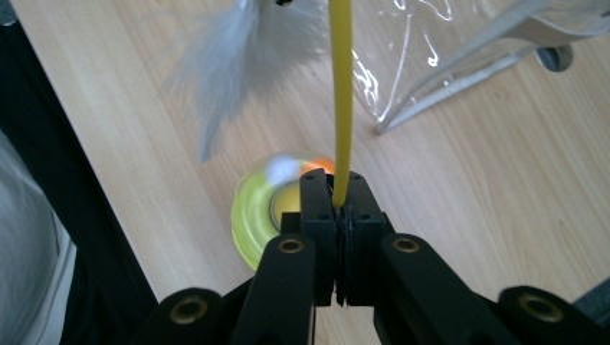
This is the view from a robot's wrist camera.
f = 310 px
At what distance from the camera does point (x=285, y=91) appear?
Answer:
322 millimetres
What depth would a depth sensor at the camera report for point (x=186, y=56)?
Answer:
313 millimetres
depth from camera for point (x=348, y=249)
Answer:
81 millimetres
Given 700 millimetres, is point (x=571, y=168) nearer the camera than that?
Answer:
yep
